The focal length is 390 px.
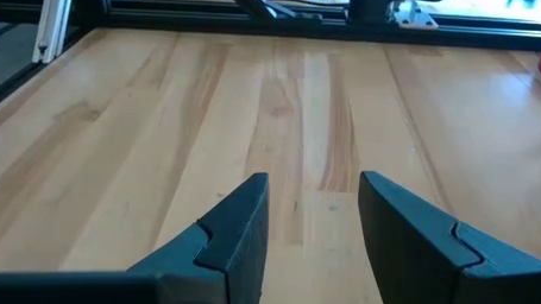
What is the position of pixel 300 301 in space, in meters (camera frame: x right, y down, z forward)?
(0.016, 0.077, 0.206)

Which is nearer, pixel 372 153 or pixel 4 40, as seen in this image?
pixel 372 153

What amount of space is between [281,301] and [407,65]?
0.325m

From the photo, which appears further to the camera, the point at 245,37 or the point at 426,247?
the point at 245,37

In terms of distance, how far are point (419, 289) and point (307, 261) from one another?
158 millimetres

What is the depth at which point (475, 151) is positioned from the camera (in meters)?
0.309

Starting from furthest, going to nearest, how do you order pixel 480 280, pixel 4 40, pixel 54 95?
pixel 4 40, pixel 54 95, pixel 480 280

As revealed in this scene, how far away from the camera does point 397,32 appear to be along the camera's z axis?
0.478 m

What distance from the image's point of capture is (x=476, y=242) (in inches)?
2.57

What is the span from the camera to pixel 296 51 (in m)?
0.457

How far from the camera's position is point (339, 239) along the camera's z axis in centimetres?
23.8

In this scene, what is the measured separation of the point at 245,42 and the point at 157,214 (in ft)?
0.949

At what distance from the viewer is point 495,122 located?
341mm

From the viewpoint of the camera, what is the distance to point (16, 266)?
0.219m

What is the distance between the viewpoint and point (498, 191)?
27.1 cm

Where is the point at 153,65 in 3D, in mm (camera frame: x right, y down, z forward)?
(-125, -93, 418)

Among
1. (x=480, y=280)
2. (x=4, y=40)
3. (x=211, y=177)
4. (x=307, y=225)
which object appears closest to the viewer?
(x=480, y=280)

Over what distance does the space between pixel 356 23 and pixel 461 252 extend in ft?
1.526

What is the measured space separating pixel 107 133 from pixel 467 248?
12.01 inches

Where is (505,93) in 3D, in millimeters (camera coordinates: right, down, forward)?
(244, -61, 386)

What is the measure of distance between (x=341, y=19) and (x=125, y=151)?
330 millimetres

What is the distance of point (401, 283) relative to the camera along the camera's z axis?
0.258 feet

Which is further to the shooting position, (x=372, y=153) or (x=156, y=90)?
(x=156, y=90)
